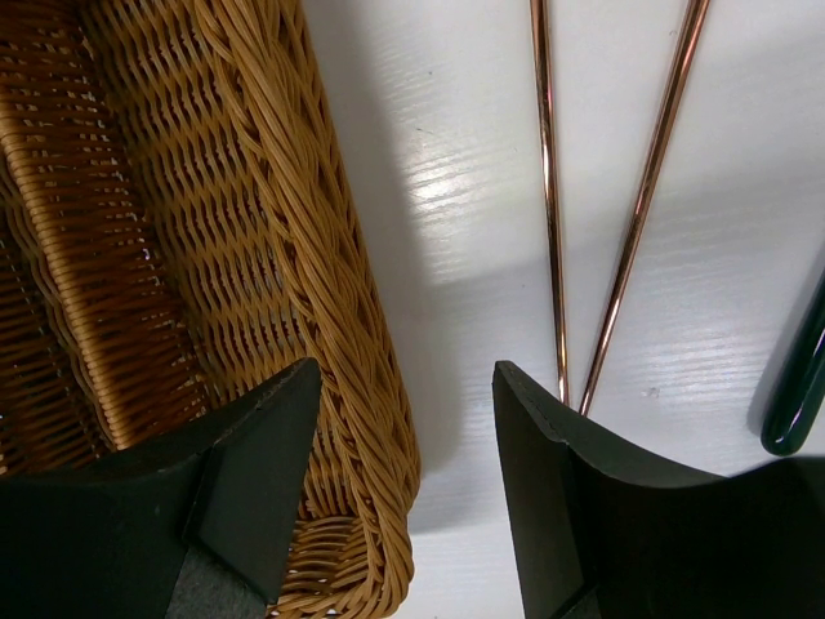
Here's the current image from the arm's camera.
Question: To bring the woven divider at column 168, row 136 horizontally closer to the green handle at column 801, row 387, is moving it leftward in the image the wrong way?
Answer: Yes

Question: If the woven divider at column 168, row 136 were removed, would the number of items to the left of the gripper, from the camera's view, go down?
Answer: Yes

